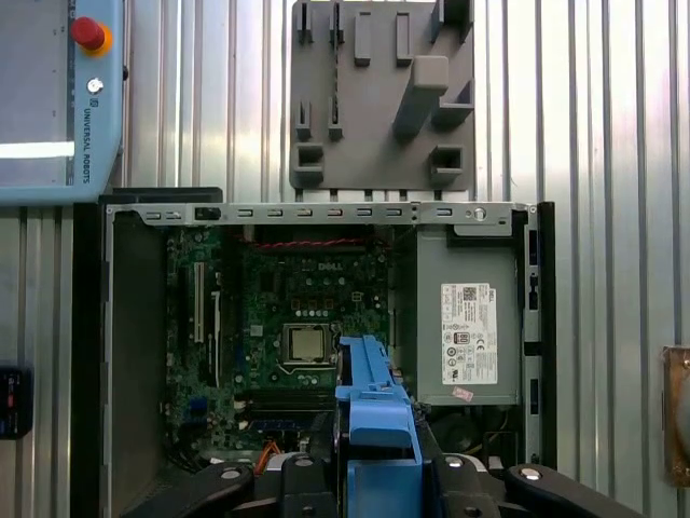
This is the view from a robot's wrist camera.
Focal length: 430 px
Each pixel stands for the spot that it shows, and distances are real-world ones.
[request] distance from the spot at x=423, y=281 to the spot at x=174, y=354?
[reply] approx. 29.4 cm
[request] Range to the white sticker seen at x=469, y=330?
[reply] approx. 33.0 cm
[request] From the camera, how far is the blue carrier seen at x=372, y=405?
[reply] approx. 14.0 cm
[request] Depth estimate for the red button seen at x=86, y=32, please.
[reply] approx. 42.9 cm
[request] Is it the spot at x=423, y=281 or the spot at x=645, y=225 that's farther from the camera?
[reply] the spot at x=645, y=225
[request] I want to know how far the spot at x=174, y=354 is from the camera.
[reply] approx. 46.6 cm
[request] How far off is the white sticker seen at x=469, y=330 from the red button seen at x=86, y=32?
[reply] approx. 46.9 cm
